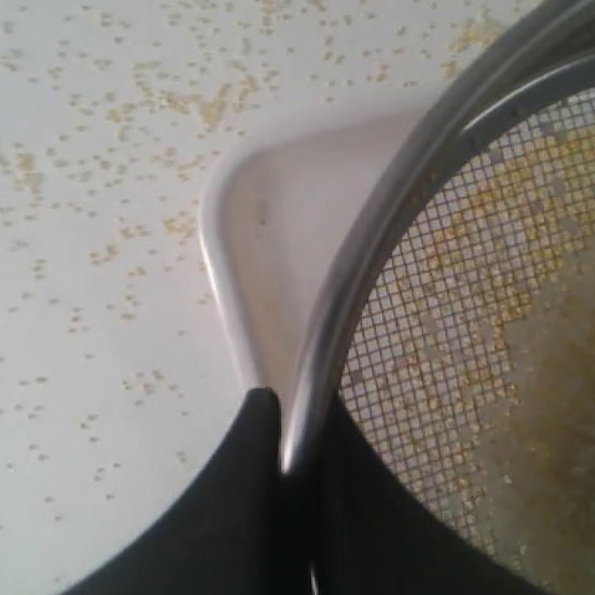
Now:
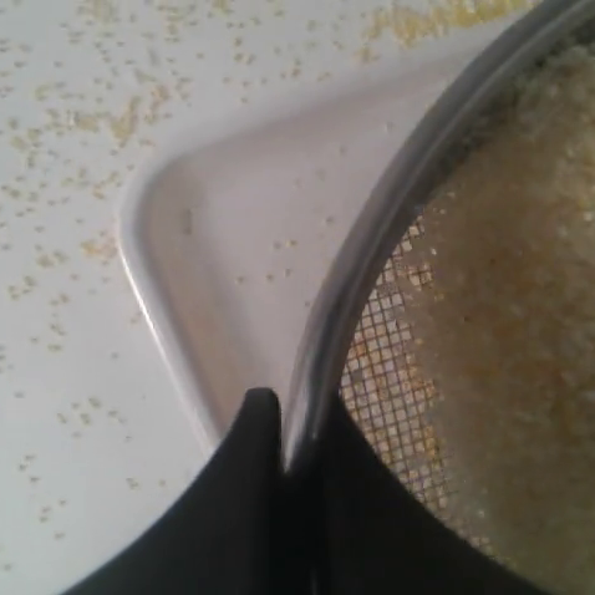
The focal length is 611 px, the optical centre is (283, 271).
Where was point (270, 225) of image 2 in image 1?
[341, 222]
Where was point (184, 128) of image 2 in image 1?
[269, 119]
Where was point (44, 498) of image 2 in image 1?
[102, 456]
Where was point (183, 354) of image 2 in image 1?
[246, 335]
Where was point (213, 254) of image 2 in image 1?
[283, 244]
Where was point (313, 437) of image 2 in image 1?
on the gripper
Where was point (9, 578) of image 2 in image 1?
[62, 526]
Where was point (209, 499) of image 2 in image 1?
on the gripper
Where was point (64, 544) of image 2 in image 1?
[115, 501]
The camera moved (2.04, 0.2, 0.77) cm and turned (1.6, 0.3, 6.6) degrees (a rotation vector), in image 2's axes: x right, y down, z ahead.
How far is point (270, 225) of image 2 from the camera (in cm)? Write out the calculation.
Match in image 1: (341, 222)
Lens distortion: small
With the camera's turn undone = (341, 222) rotated by (-1.6, -0.3, -6.6) degrees = (333, 233)
Shift in x = 333 - 270 = 63 px
Pixels from centre = 333 - 283 = 50 px
Depth = (focal length · move right - pixels from centre · move ahead) / shift = (611 · 2.04 - 50 · 0.77) / 63 = (1246.44 - 38.5) / 63 = 1207.94 / 63 = 19.2 cm
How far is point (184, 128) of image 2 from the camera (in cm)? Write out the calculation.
Match in image 1: (269, 119)
Lens distortion: small
With the camera's turn undone = (269, 119) rotated by (-1.6, -0.3, -6.6) degrees = (250, 140)
Shift in x = 250 - 184 = 66 px
Pixels from centre = 250 - 283 = -33 px
Depth = (focal length · move right - pixels from centre · move ahead) / shift = (611 · 2.04 - (-33) · 0.77) / 66 = (1246.44 - (-25.41)) / 66 = 1271.85 / 66 = 19.3 cm
